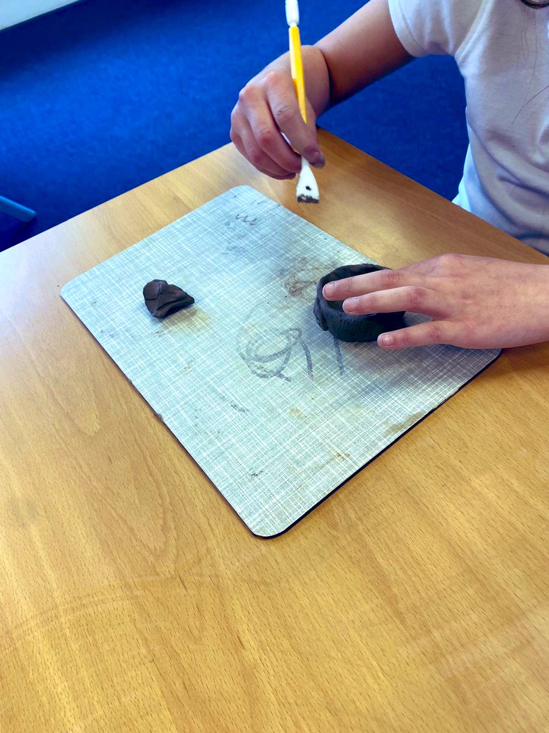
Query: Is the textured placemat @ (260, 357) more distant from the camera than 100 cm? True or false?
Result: false
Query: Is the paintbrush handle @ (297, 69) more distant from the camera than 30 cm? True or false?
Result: true
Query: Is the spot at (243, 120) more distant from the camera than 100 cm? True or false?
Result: false
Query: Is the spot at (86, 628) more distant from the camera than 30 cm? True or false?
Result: true
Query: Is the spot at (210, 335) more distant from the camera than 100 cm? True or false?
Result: false
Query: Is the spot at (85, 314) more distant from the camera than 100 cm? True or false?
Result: false
